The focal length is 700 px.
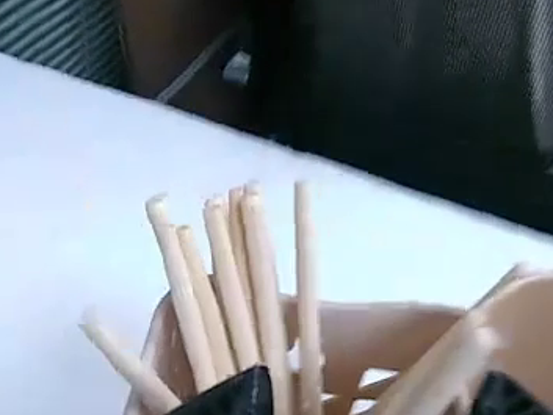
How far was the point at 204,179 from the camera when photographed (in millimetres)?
462

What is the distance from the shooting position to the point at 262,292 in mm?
182

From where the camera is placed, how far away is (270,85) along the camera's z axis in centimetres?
76.3

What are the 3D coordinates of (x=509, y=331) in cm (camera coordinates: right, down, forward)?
(5.9, 3.1, 17.6)

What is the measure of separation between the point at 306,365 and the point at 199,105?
133.0 centimetres

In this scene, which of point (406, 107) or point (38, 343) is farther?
point (406, 107)

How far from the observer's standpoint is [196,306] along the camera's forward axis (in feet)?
0.576

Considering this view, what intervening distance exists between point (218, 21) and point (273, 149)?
1.069m

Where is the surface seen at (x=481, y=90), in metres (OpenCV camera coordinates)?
(0.185, -0.106, 0.644)

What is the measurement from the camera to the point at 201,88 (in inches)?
57.92

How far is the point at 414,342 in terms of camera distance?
7.66 inches

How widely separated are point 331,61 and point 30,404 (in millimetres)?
457

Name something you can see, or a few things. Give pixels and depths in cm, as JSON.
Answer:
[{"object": "standing chopsticks", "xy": [246, 290], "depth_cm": 18.4}, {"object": "dark chair", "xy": [450, 54], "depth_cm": 63.1}]

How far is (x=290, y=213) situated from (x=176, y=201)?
0.072 meters

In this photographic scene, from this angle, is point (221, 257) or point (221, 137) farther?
point (221, 137)

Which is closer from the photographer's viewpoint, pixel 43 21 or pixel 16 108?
pixel 16 108

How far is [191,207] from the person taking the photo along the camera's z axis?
44.1 cm

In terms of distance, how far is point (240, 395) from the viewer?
0.124 meters
